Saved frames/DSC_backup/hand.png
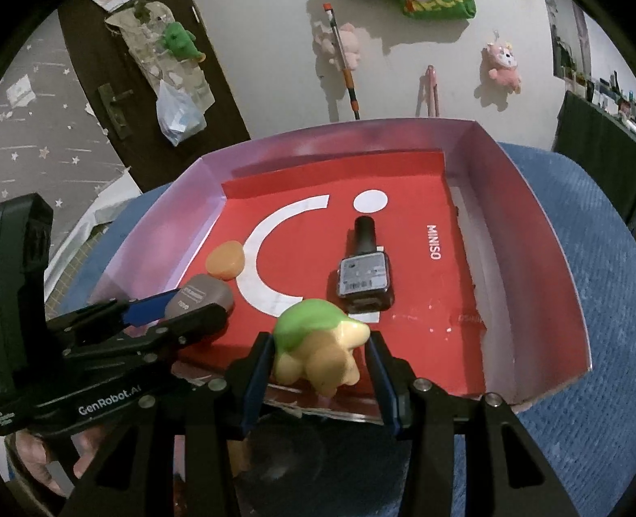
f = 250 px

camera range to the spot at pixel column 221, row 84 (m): 1.06
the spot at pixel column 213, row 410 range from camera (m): 0.06
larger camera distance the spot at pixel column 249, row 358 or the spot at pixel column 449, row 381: spot at pixel column 449, row 381
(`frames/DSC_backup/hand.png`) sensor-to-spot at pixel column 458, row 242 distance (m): 0.17
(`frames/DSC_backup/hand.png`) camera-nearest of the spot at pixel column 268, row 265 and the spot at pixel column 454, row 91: spot at pixel column 268, row 265
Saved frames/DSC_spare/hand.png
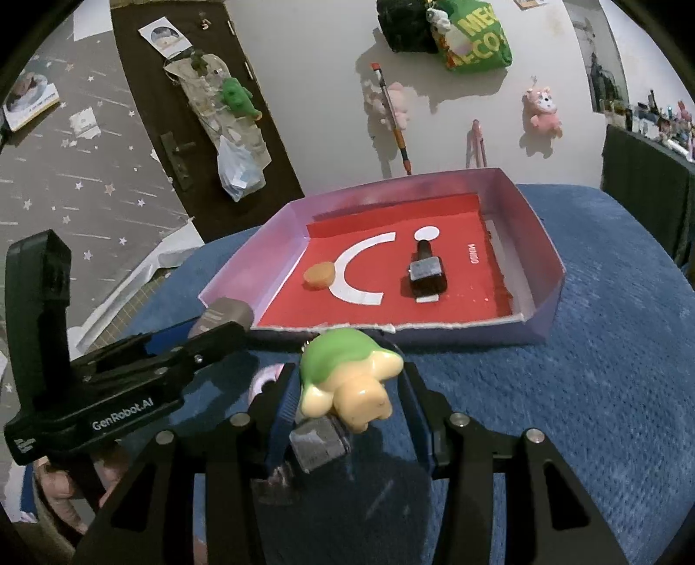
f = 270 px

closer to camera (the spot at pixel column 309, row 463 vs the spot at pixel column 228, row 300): spot at pixel column 309, row 463
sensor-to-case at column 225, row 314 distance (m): 0.17
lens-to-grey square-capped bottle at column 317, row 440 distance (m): 0.15
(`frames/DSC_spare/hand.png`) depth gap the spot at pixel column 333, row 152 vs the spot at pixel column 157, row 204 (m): 0.65
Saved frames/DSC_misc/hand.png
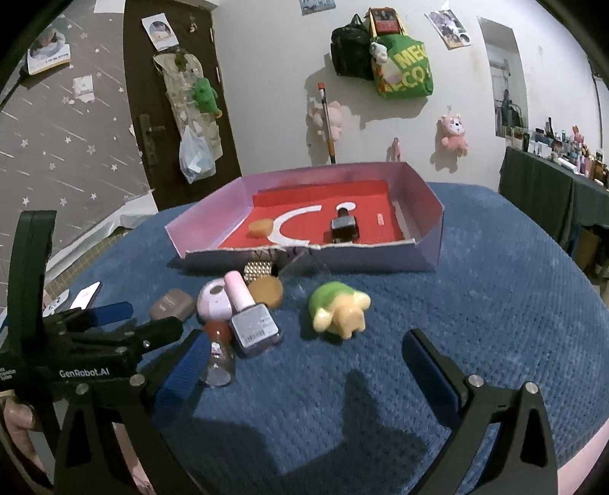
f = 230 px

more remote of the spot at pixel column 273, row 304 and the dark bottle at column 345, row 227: dark bottle at column 345, row 227
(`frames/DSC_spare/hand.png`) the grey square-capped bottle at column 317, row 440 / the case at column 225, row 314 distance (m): 0.10
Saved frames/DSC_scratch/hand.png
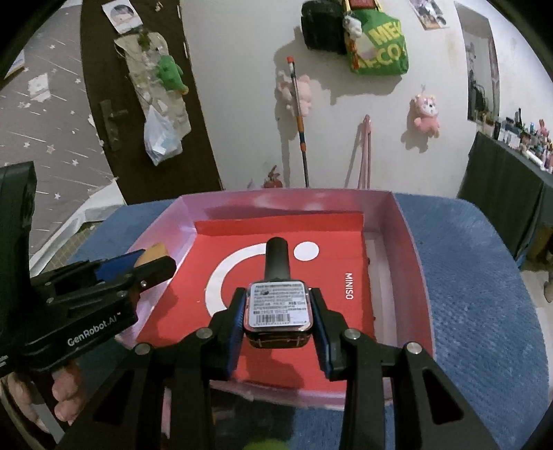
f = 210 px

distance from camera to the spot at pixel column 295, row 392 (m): 0.14
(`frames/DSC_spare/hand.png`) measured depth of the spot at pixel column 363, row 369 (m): 0.10
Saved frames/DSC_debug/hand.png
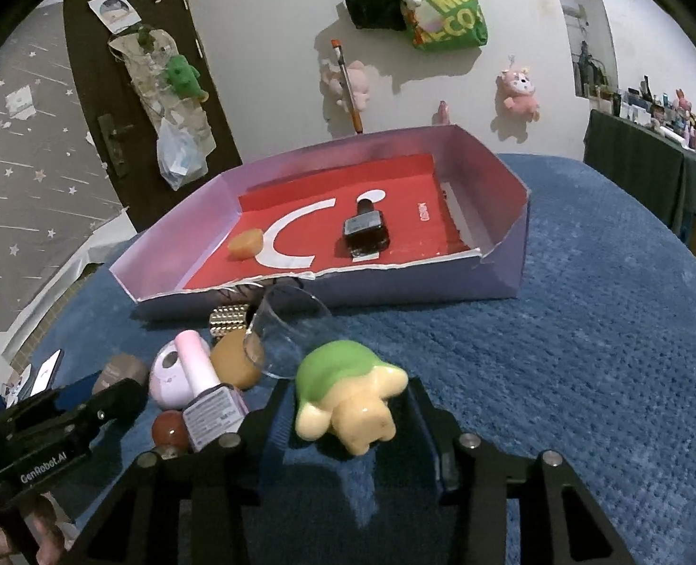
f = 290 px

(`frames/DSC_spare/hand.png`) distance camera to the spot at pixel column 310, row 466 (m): 0.14
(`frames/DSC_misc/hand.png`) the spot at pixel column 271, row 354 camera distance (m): 0.17
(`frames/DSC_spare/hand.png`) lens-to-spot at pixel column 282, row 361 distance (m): 0.24
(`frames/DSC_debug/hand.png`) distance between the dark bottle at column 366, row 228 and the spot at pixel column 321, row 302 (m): 0.08
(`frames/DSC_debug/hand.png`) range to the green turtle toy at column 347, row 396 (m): 0.10
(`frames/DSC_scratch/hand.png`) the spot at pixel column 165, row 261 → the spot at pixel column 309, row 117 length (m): 1.24
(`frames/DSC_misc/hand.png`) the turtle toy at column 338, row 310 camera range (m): 0.16
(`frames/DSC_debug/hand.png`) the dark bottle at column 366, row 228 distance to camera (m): 0.22
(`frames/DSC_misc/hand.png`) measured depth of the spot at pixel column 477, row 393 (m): 0.05
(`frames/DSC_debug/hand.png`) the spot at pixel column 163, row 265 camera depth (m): 0.26
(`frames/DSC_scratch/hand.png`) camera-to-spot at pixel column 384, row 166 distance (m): 1.17
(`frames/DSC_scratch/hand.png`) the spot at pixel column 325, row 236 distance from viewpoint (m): 0.28
